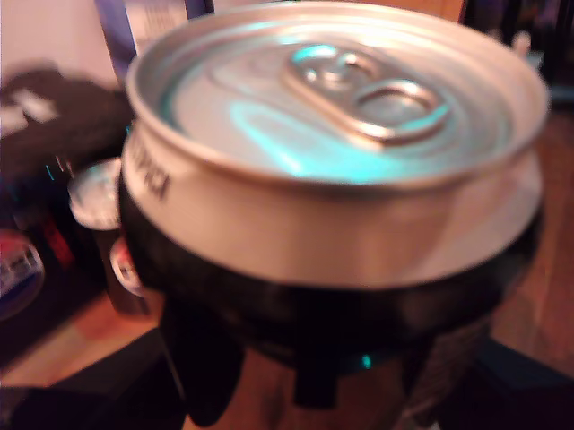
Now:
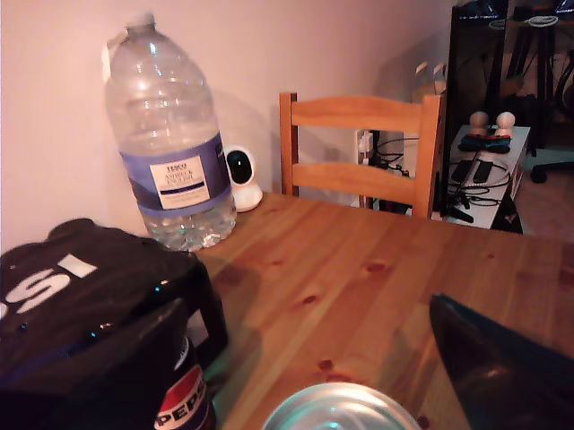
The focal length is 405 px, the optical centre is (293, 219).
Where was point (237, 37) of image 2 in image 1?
out of view
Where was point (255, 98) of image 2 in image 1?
out of view
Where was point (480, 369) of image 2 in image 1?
on the gripper
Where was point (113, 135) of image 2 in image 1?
out of view
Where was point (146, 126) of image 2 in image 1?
out of view
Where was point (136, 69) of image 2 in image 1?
out of view
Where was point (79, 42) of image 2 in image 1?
out of view
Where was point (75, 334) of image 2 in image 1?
[28, 170]
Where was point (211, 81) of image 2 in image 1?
out of view
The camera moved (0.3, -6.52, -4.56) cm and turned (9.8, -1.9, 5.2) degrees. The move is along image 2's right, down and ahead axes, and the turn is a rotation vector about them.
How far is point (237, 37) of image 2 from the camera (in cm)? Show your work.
In image 1: out of view, so can't triangulate
Depth ~ 80.1 cm
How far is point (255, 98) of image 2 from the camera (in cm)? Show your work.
In image 1: out of view, so can't triangulate
Depth ~ 87.8 cm
